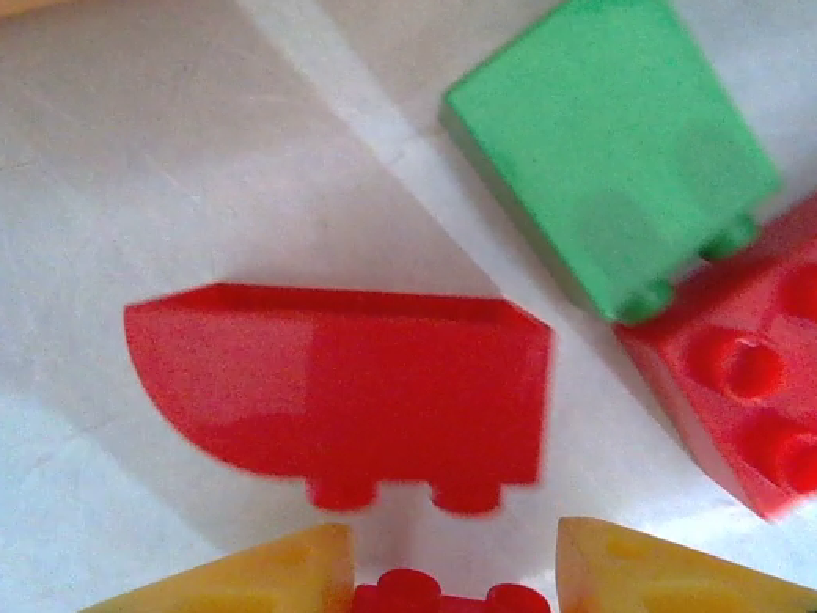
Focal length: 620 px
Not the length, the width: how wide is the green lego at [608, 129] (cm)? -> I'd say 3.2 cm.
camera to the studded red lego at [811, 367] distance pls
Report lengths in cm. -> I'd say 8.4 cm.
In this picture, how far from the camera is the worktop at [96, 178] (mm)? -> I'd say 93 mm.
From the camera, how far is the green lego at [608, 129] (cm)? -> The depth is 8.2 cm.
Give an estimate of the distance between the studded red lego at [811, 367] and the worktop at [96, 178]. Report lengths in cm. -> I get 10.8 cm.
